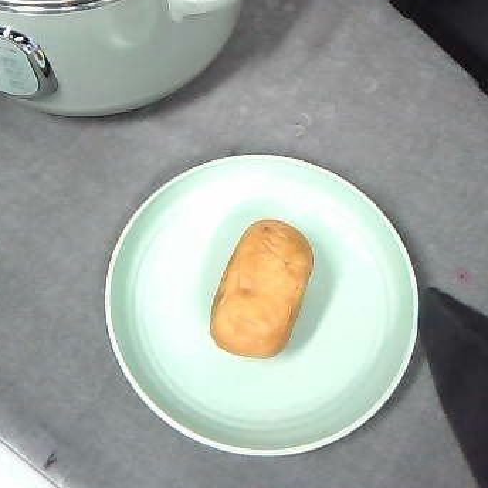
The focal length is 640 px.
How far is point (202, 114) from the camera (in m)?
0.522
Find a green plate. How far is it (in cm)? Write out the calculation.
Position in the image: (290, 403)
Endpoints: (261, 156), (261, 454)
Size in the image = 454 - 156 = 298 px
True size: about 19.6 cm
Depth = focal length * true size / size in the image = 640 * 19.6 / 298 = 42.1 cm
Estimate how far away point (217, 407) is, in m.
0.397
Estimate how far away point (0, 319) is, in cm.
44.7
